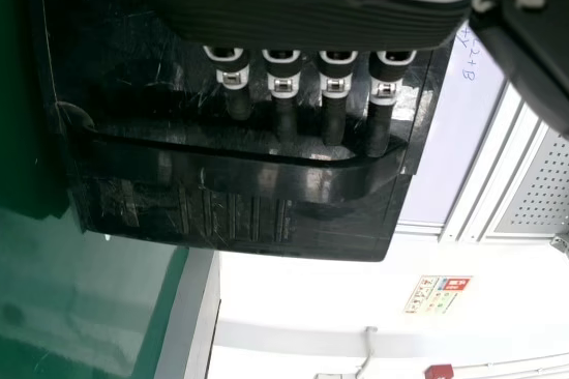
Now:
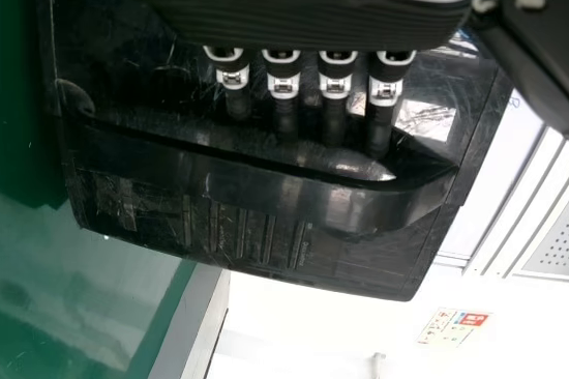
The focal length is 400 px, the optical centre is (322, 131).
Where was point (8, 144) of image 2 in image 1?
[14, 168]
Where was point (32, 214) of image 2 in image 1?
[37, 226]
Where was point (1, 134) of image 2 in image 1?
[7, 159]
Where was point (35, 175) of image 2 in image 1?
[39, 192]
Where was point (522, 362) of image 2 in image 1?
[509, 321]
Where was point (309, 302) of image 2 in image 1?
[297, 285]
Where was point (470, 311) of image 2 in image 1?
[451, 276]
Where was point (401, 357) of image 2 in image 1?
[392, 328]
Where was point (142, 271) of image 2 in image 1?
[137, 270]
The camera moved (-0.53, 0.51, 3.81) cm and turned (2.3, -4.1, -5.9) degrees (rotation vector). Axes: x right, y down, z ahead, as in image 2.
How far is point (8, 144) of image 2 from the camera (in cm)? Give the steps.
In image 1: (14, 168)
Lens distortion: too large to triangulate
Depth ≈ 18.7 cm
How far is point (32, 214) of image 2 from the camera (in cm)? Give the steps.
In image 1: (37, 226)
Lens distortion: too large to triangulate
Depth ≈ 21.8 cm
